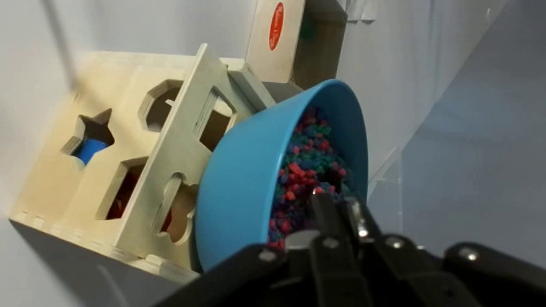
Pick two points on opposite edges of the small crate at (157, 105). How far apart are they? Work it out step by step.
Real size ≈ 13.7 cm
Edges: (99, 252), (188, 55)
Apparent size = √((188 - 99)² + (252 - 55)²) = 216 px
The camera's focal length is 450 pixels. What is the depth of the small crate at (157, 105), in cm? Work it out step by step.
Depth = focal length × real size / apparent size = 450 × 13.7 / 216 = 28.5 cm
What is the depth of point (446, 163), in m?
1.176
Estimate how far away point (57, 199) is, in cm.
29.6
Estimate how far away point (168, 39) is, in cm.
41.2
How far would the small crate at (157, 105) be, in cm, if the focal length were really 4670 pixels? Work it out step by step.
Depth = focal length × real size / apparent size = 4670 × 13.7 / 216 = 296.2 cm
